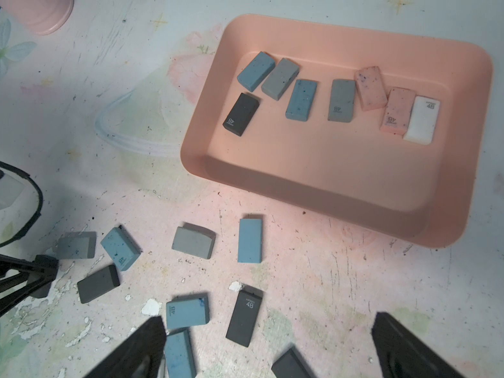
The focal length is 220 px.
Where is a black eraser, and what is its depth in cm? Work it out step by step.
Pixel: (244, 317)
Edges: (233, 312), (256, 319)
Apparent size = sqrt((256 - 233)**2 + (319 - 312)**2) = 24 px
Real size ~ 2.5 cm
Depth = focal length * real size / apparent size = 220 * 2.5 / 24 = 22.9 cm
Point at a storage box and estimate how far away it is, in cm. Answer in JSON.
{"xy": [325, 196], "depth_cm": 24.0}
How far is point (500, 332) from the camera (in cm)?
19.5
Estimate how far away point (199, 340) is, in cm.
23.3
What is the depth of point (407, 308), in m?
0.209
